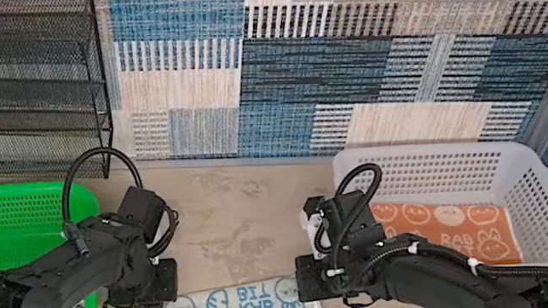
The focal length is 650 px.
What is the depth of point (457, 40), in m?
1.08
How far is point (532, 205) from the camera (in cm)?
107.6
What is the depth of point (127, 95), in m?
1.15
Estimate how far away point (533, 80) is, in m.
1.14
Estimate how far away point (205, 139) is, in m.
1.23
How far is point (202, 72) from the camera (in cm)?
111.7
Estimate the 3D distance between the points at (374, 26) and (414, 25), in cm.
6.6
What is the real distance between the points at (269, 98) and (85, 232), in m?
0.54
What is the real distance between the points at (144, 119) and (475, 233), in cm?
61.3
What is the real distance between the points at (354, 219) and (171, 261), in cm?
27.8
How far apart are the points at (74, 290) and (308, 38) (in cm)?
63.6
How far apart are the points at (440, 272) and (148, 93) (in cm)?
66.2
